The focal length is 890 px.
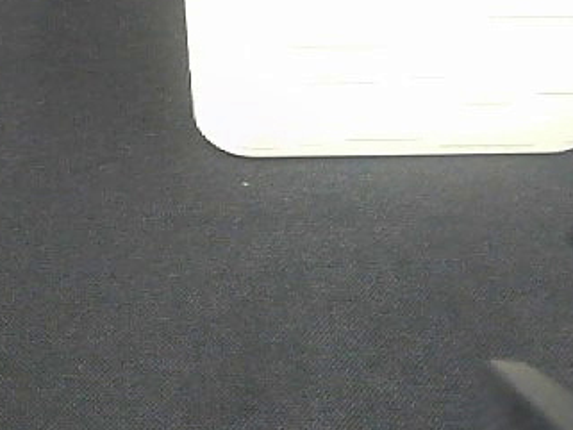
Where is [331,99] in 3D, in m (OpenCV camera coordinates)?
(0.021, -0.056, 0.435)

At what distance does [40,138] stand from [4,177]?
0.105 ft

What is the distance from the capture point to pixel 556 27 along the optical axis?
0.406 m

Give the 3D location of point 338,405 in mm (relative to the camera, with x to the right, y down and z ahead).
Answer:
(22, 82, 391)

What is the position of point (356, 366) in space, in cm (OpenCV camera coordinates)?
(3.1, 6.8, 40.4)

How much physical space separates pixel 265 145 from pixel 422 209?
0.086 metres

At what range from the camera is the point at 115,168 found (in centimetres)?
46.1

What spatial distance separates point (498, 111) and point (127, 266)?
19.8 cm

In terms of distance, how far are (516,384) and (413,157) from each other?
377 mm

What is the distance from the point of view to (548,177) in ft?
1.586

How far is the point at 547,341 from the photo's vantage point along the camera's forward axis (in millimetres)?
422

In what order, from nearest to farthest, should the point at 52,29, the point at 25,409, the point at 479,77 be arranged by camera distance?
the point at 25,409, the point at 479,77, the point at 52,29

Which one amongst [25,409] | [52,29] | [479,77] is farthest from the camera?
[52,29]

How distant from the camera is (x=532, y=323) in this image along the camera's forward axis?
0.427 metres

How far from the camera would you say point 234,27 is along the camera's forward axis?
390 mm

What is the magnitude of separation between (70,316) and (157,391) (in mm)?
56

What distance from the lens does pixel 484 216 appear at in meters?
0.464

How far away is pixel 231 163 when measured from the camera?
0.471m

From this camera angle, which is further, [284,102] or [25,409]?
[284,102]

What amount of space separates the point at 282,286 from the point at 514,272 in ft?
0.369

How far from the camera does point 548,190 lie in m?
0.478

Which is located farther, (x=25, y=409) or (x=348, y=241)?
(x=348, y=241)
